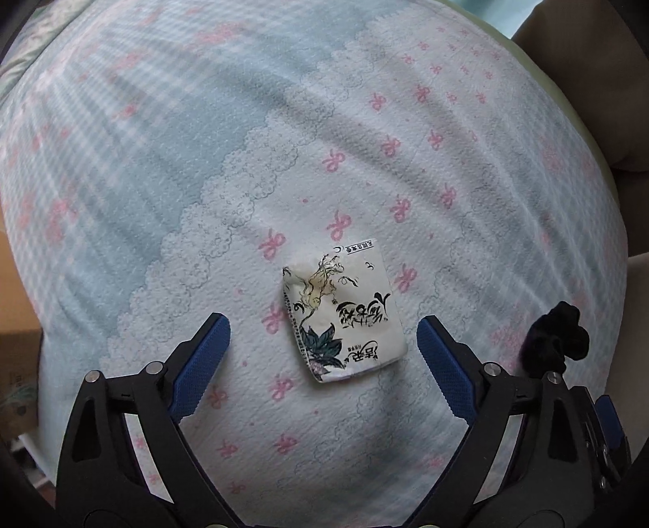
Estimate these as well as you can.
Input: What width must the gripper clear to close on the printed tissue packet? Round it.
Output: 2 in.
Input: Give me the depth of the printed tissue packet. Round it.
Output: 4 in.
